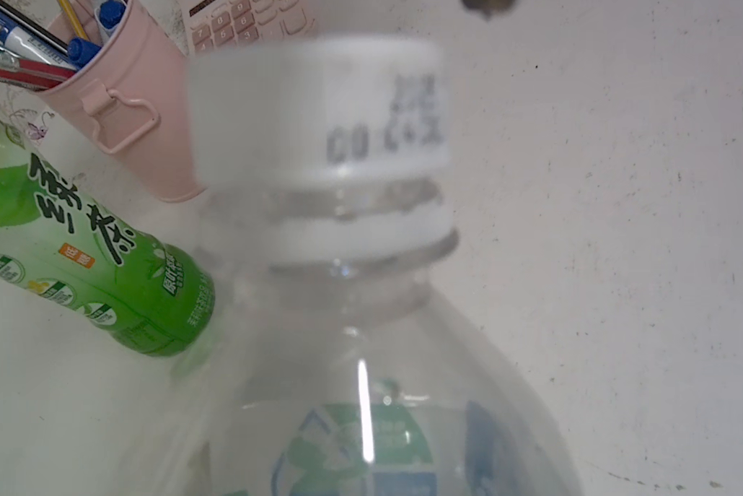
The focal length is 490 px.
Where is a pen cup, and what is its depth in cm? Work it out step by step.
Position in the image: (124, 95)
Edge pixels: (94, 144), (177, 48)
Apparent size = sqrt((177 - 94)^2 + (144 - 48)^2) = 127 px
Real size ≈ 8.4 cm
Depth = focal length * real size / apparent size = 490 * 8.4 / 127 = 32.4 cm
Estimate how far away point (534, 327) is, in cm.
24.1
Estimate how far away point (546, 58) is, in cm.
30.4
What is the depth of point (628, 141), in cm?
26.1
